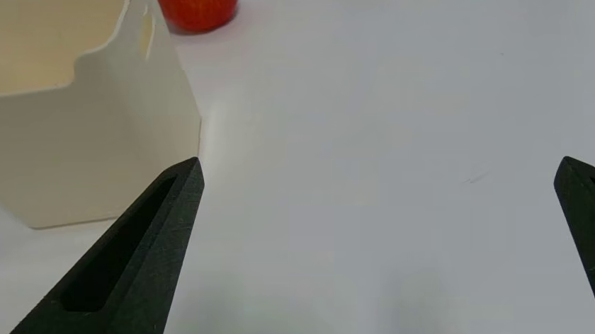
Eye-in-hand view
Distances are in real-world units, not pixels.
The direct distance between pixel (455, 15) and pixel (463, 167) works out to 171 millimeters.
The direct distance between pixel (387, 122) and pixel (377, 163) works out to 39 millimeters.
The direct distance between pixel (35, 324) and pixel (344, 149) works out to 250 millimeters.
